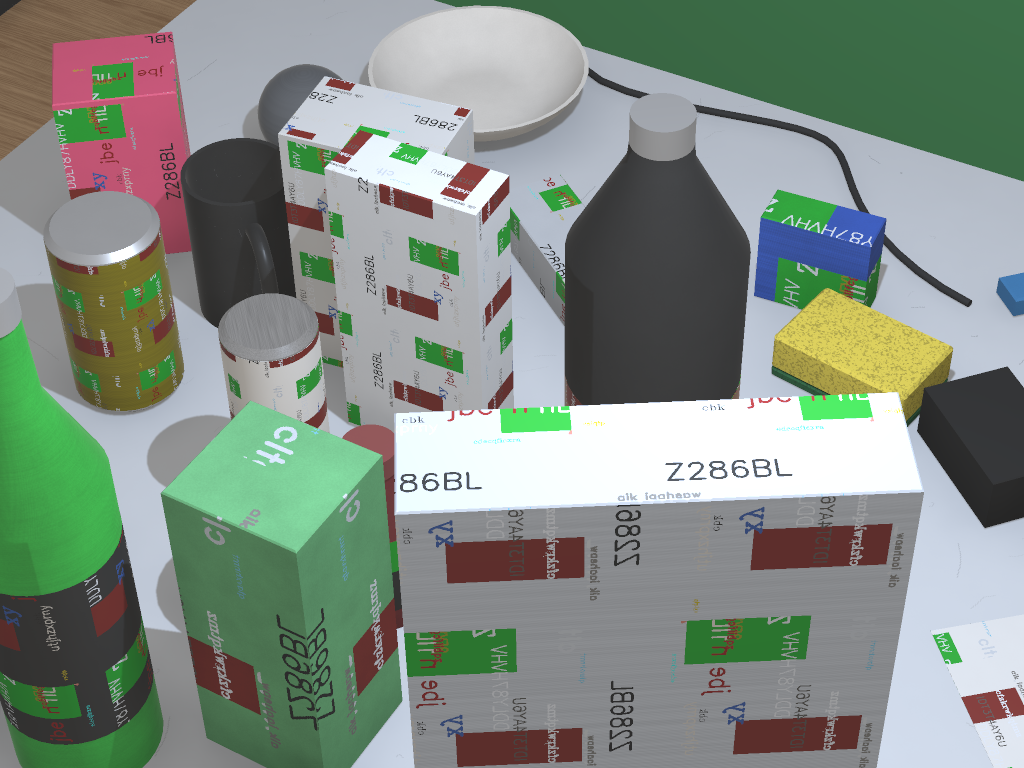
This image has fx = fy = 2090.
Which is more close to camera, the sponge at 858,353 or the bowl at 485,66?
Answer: The sponge
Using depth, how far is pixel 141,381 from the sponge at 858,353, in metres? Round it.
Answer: 0.4 m
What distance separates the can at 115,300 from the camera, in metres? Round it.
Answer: 1.2 m
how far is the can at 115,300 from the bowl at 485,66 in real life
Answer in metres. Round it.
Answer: 0.4 m
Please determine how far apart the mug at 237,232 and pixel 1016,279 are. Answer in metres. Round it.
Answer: 0.5 m
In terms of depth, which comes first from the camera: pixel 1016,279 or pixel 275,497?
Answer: Pixel 275,497
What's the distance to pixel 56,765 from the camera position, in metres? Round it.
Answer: 1.0 m
